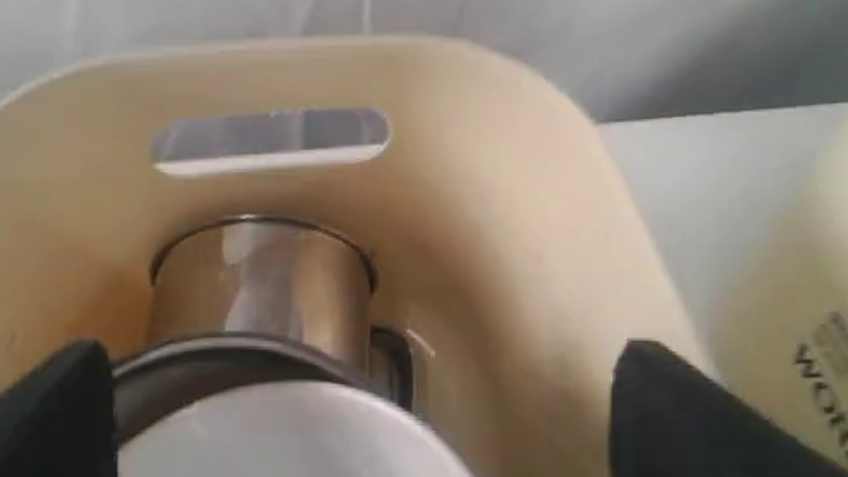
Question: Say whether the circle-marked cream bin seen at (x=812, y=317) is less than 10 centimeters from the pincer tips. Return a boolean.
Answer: false

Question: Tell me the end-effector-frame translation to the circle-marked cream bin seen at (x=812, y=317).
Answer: 15.3 centimeters to the right, then 7.4 centimeters down, then 15.2 centimeters forward

